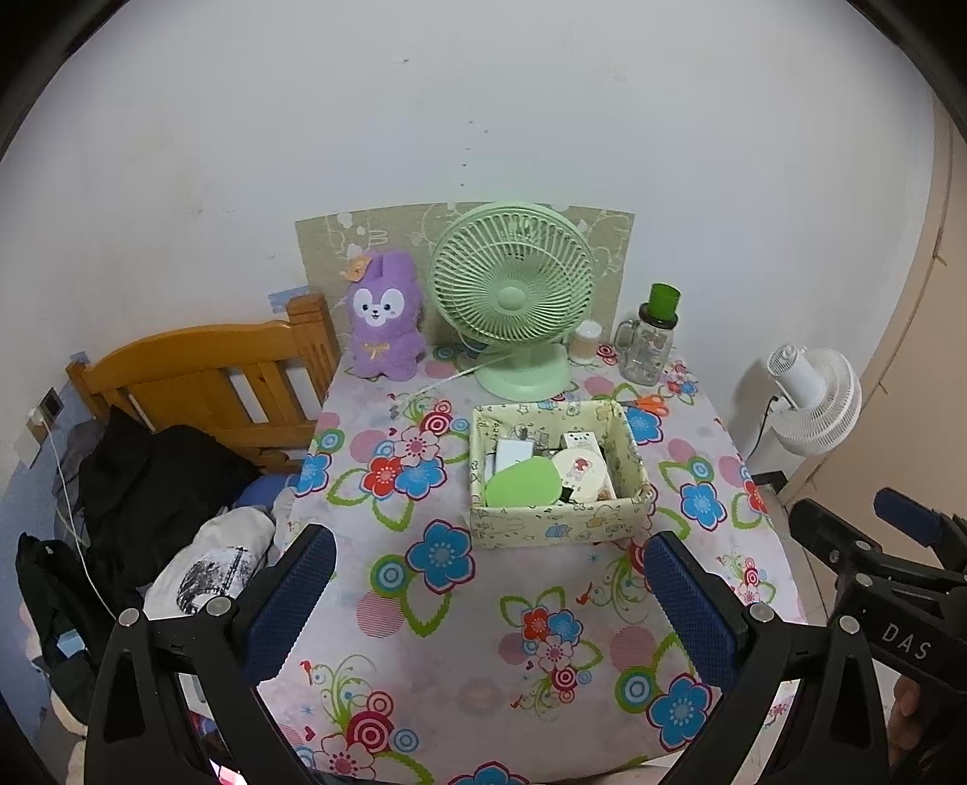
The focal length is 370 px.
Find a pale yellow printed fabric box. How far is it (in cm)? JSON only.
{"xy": [558, 520], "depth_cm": 38.2}
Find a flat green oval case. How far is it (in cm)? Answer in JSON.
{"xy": [521, 483], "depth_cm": 44.0}
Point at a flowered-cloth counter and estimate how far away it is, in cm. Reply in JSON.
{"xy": [387, 610], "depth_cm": 37.8}
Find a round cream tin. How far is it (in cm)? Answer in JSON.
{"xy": [576, 474], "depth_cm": 43.2}
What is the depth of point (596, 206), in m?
0.547
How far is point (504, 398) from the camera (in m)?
0.626
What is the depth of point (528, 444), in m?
0.471
